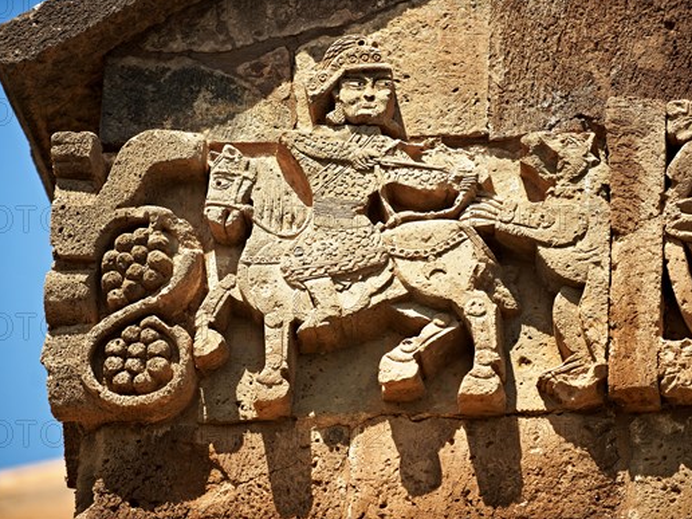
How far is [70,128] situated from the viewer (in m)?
7.09

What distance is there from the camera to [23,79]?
6.81 metres

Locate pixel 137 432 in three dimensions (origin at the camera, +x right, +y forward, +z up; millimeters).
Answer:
(-731, 6136, -607)

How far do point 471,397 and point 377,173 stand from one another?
36.6 inches

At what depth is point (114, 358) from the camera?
610 cm

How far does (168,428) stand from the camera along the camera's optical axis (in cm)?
613

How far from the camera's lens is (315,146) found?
20.8 feet

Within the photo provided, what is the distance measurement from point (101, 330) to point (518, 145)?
167cm

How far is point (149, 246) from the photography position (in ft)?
20.5

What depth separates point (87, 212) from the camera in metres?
6.34

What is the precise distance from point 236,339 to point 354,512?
0.79 metres

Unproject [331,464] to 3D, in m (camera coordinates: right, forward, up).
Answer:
(-0.05, 5.97, -0.70)

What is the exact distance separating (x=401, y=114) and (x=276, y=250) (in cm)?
79

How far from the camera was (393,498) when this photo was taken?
5874mm

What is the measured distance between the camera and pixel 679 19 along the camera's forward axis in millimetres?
6543

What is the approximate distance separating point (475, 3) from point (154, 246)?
1.62m

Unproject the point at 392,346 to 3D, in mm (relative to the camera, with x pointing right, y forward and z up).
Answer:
(162, 6119, -305)

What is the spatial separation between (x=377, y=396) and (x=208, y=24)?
1770 millimetres
